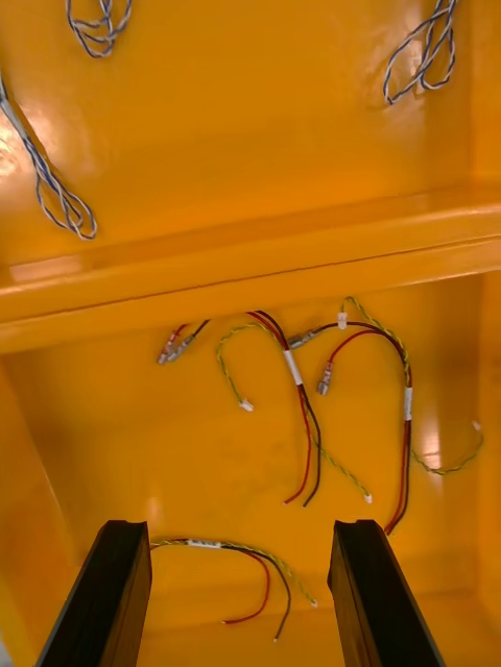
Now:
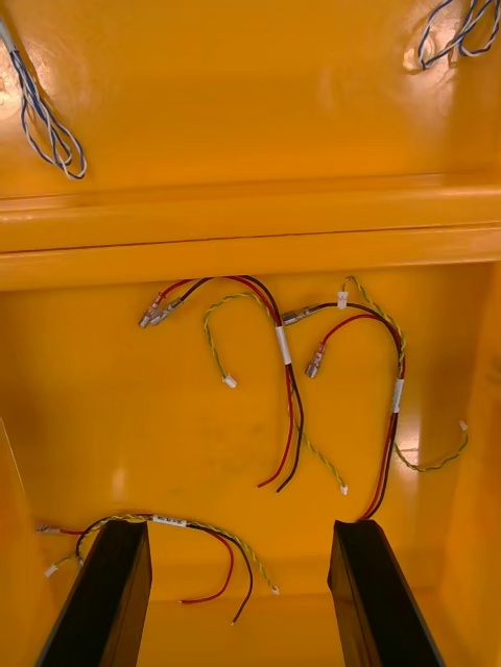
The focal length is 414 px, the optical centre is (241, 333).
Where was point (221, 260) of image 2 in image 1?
[224, 301]
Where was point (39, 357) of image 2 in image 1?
[69, 401]
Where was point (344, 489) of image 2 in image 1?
[369, 498]
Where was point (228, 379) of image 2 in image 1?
[244, 404]
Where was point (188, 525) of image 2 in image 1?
[223, 546]
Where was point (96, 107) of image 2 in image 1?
[100, 174]
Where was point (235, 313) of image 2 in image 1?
[245, 342]
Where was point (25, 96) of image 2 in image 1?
[38, 173]
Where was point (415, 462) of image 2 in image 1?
[436, 465]
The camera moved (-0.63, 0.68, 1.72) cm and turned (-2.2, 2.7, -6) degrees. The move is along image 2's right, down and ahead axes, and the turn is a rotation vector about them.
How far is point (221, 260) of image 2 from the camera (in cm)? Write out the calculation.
In image 1: (224, 301)
Lens distortion: small
With the camera's turn undone = (224, 301) rotated by (2.2, -2.7, 6) degrees = (209, 282)
Shift in y = 282 − 260 = 22 px
Pixels from centre = 282 − 333 = -51 px
Depth = (focal length × move down − pixels from centre × move ahead) ÷ shift = (414 × 0.68 − (-51) × 1.72) ÷ 22 = (281.52 − (-87.72)) ÷ 22 = 369.24 ÷ 22 = 16.8 cm
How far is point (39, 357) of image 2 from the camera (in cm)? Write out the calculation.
In image 1: (69, 401)
Lens distortion: small
With the camera's turn undone = (69, 401) rotated by (2.2, -2.7, 6) degrees = (41, 366)
Shift in y = 366 − 357 = 9 px, too small to triangulate
Depth by eye ≈ 24.6 cm
